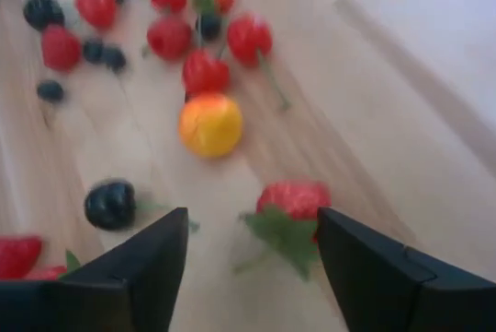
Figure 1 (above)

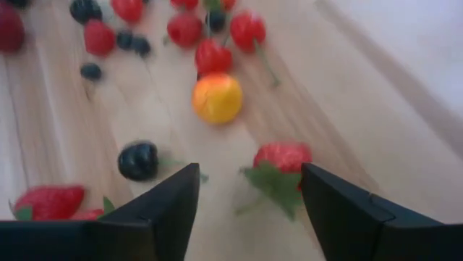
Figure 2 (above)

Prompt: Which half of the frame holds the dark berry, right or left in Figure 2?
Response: Left

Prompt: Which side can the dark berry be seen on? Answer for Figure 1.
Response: Left

